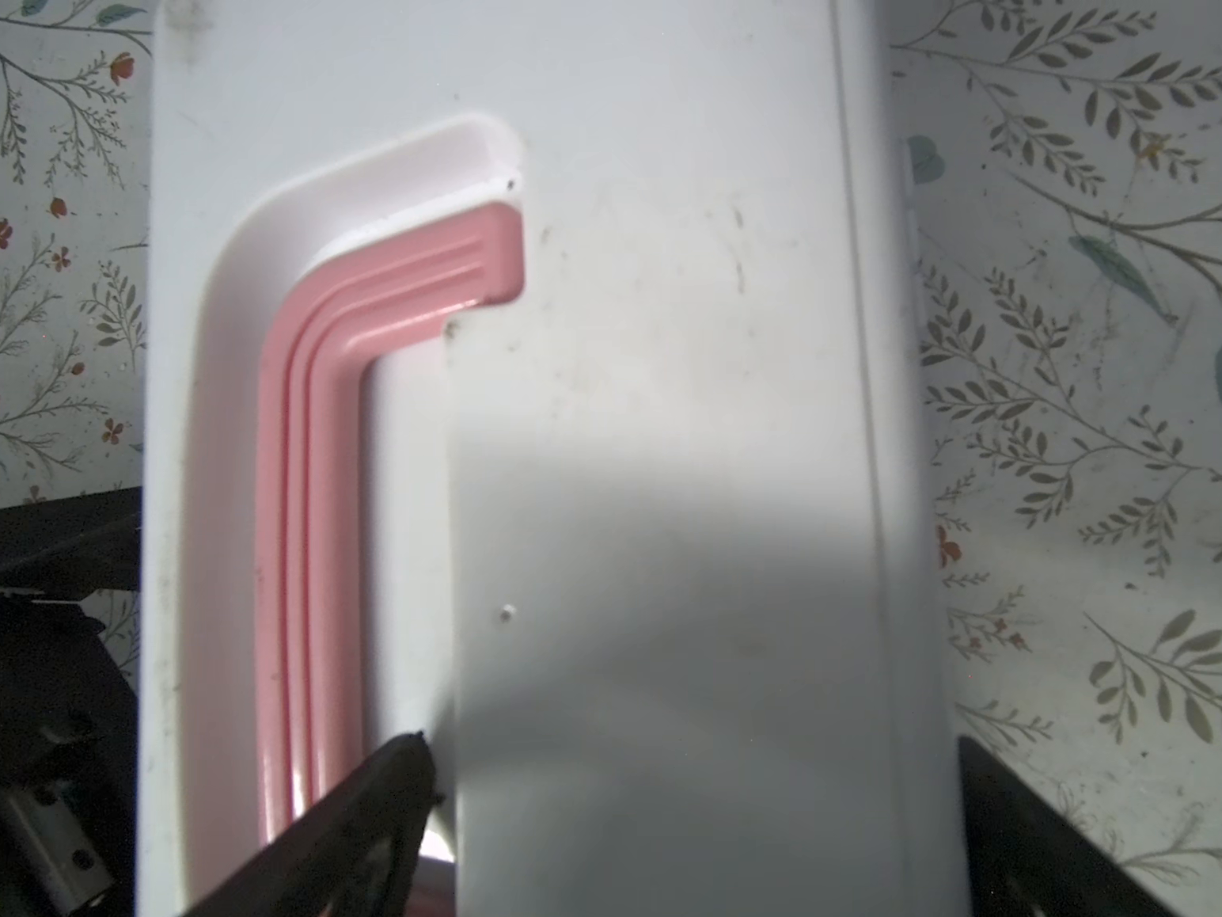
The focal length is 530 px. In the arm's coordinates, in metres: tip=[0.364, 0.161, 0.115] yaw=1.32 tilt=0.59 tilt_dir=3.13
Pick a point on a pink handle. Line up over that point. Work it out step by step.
Pink handle: at (377, 298)
Spot straight below the gripper: (680, 768)
Error right in the picture: about -0.050 m
Error up in the picture: about 0.078 m
Picture right, in the arm's axes = (cos(yaw), sin(yaw)) = (cos(1.32), sin(1.32)) = (0.248, 0.969)
Picture up, in the arm's axes = (-sin(yaw), cos(yaw)) = (-0.969, 0.248)
Move = error right * picture right + error up * picture up = -0.050 * (0.248, 0.969) + 0.078 * (-0.969, 0.248) = (-0.088, -0.029) m
Goal = tip + move = (0.364, 0.161) + (-0.088, -0.029) = (0.276, 0.132) m
Length of the move = sqrt((-0.088)^2 + (-0.029)^2) = 0.093 m
Lined up before moving (within 0.02 m)? 0.093 >= 0.02, so no
